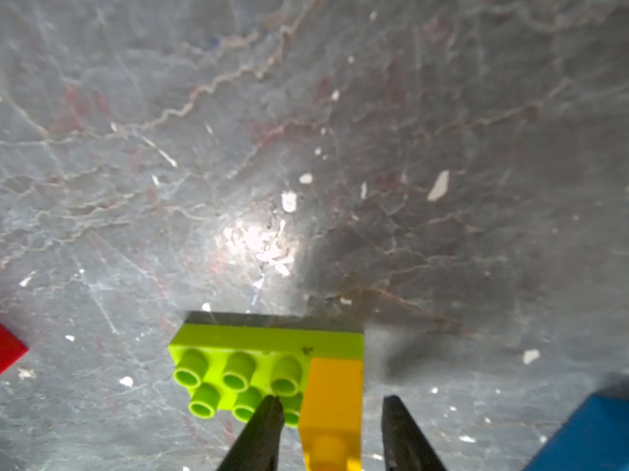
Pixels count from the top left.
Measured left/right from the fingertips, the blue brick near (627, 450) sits 8 centimeters right.
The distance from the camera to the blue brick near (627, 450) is 8 centimeters.
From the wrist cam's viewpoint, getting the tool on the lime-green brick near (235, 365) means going up.
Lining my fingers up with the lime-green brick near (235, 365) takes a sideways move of 3 centimeters left.
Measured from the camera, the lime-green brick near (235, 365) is 9 centimeters away.
